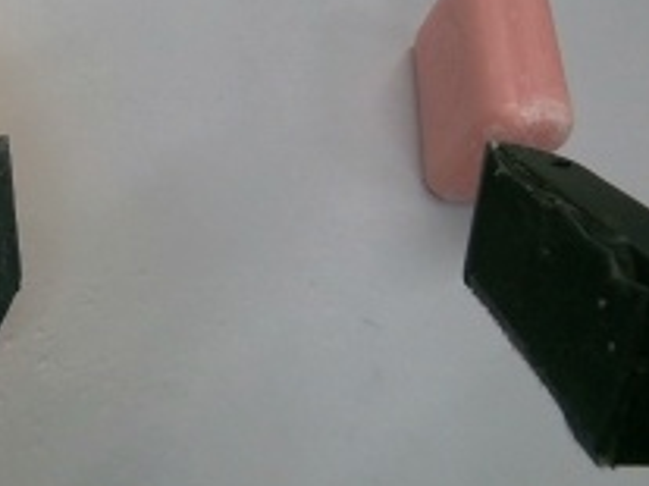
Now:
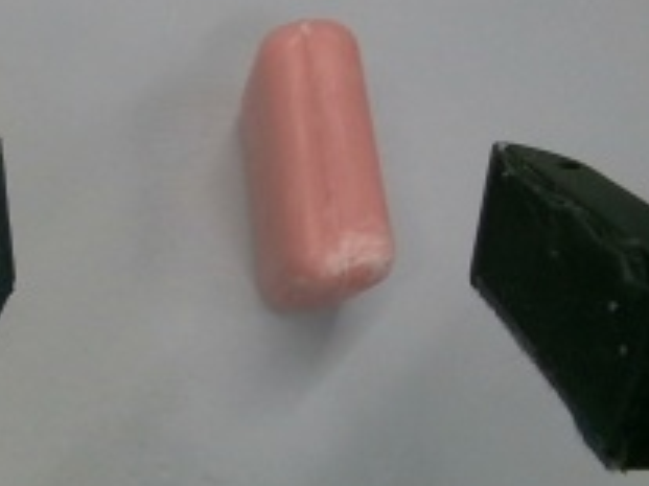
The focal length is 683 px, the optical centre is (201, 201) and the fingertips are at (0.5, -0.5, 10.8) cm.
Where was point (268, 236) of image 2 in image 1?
[448, 116]
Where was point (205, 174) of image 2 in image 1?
[377, 87]
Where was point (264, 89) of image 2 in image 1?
out of view
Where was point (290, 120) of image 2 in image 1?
[487, 14]
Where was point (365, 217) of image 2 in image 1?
[552, 87]
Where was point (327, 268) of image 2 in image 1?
[521, 117]
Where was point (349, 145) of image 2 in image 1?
[538, 37]
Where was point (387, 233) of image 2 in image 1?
[568, 104]
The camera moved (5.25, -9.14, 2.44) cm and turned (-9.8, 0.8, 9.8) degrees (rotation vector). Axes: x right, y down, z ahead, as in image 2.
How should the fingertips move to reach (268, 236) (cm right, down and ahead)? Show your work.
Match in image 1: (448, 116)
Lens distortion: small
With the camera's turn undone = (448, 116) rotated by (9.8, -0.8, -9.8) degrees = (419, -48)
Shift in y = -48 − 236 = -284 px
Pixels from centre = -48 − 201 = -249 px
Depth = (focal length × move down − pixels from centre × move ahead) / shift = (683 × (-9.14) − (-249) × 2.44) / (-284) = (-6242.62 − (-607.56)) / (-284) = -5635.06 / (-284) = 19.8 cm
Right of the camera = (x − centre x) × depth / focal length = (268 − 201) × 19.8 / 683 = 1.9 cm
Down from the camera = (y − centre y) × depth / focal length = (236 − 201) × 19.8 / 683 = 1.0 cm
From the fingertips = (right, down, depth) − fingertips = (1.9, 1.0, 19.8) − (0.5, -0.5, 10.8) = (1.4, 1.5, 9.0) cm
Between the fingers? no
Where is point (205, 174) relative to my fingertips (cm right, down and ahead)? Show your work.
Match in image 1: (377, 87)
Lens distortion: small
With the camera's turn undone = (377, 87) rotated by (9.8, -0.8, -9.8) degrees = (342, -66)
Shift in y = -66 − 174 = -240 px
Pixels from centre = -66 − 201 = -267 px
Depth = (focal length × move down − pixels from centre × move ahead) / shift = (683 × (-9.14) − (-267) × 2.44) / (-240) = (-6242.62 − (-651.48)) / (-240) = -5591.14 / (-240) = 23.3 cm
Right of the camera = (x − centre x) × depth / focal length = (205 − 201) × 23.3 / 683 = 0.1 cm
Down from the camera = (y − centre y) × depth / focal length = (174 − 201) × 23.3 / 683 = -0.9 cm
From the fingertips = (right, down, depth) − fingertips = (0.1, -0.9, 23.3) − (0.5, -0.5, 10.8) = (-0.4, -0.4, 12.5) cm
Between the fingers? no
